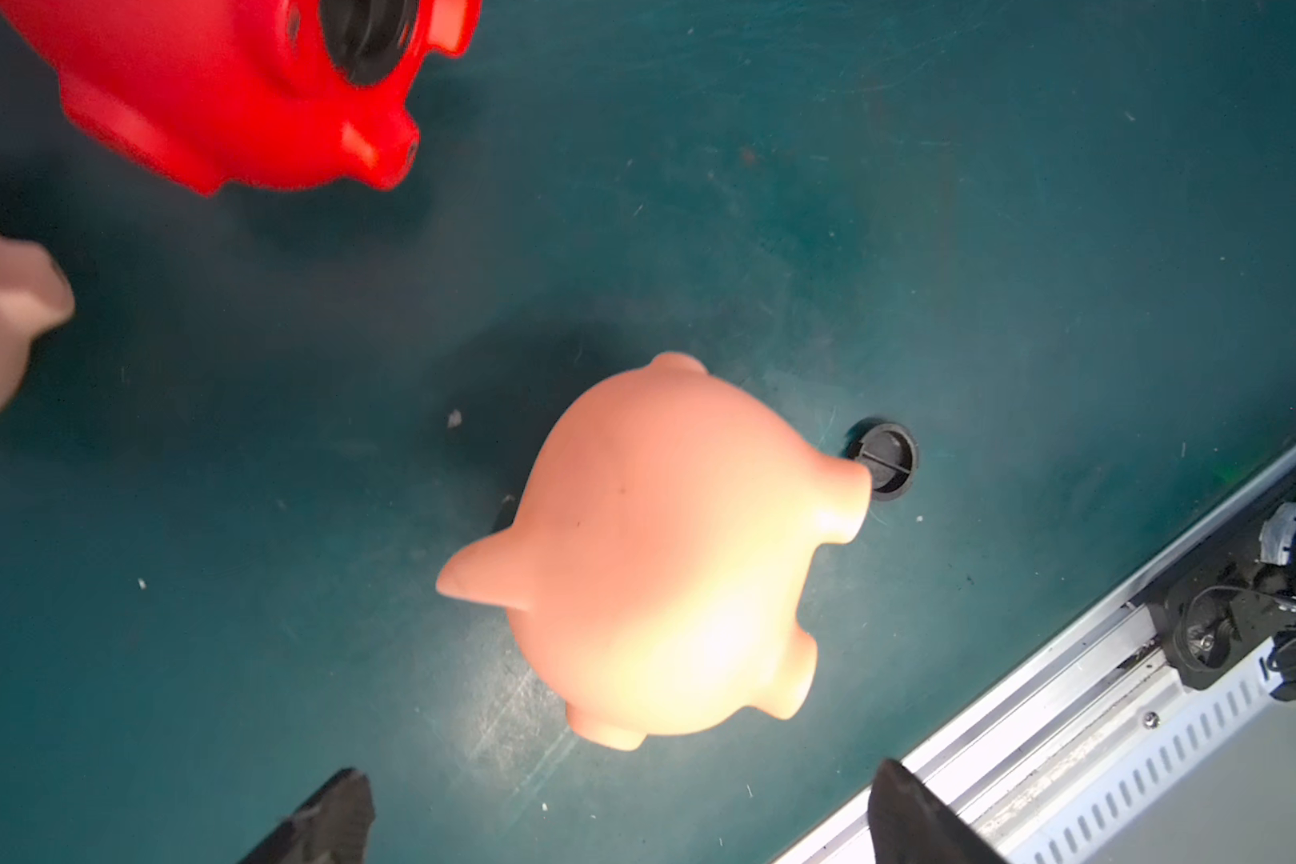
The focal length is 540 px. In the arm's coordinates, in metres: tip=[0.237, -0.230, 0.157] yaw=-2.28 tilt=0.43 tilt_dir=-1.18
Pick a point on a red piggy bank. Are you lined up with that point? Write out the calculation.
Red piggy bank: at (237, 65)
Where the gripper would land: (578, 626)
Error right in the picture: about -0.078 m
Error up in the picture: about 0.132 m
Picture right, in the arm's axes = (cos(yaw), sin(yaw)) = (cos(-2.28), sin(-2.28)) = (-0.651, -0.759)
Picture up, in the arm's axes = (-sin(yaw), cos(yaw)) = (0.759, -0.651)
Move = error right * picture right + error up * picture up = -0.078 * (-0.651, -0.759) + 0.132 * (0.759, -0.651) = (0.151, -0.027) m
New position = tip + move = (0.237, -0.230) + (0.151, -0.027) = (0.388, -0.257) m
Distance to move = sqrt(0.151^2 + (-0.027)^2) = 0.153 m
Lined up (within 0.02 m)? 0.153 >= 0.02, so no
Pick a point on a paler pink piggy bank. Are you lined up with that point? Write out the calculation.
Paler pink piggy bank: at (648, 565)
Where the gripper would land: (578, 626)
Error right in the picture: about 0.019 m
Error up in the picture: about 0.016 m
Picture right, in the arm's axes = (cos(yaw), sin(yaw)) = (cos(-2.28), sin(-2.28)) = (-0.651, -0.759)
Picture up, in the arm's axes = (-sin(yaw), cos(yaw)) = (0.759, -0.651)
Move = error right * picture right + error up * picture up = 0.019 * (-0.651, -0.759) + 0.016 * (0.759, -0.651) = (0.000, -0.025) m
New position = tip + move = (0.237, -0.230) + (0.000, -0.025) = (0.237, -0.255) m
Distance to move = sqrt(0.000^2 + (-0.025)^2) = 0.025 m
Lined up (within 0.02 m)? 0.025 >= 0.02, so no
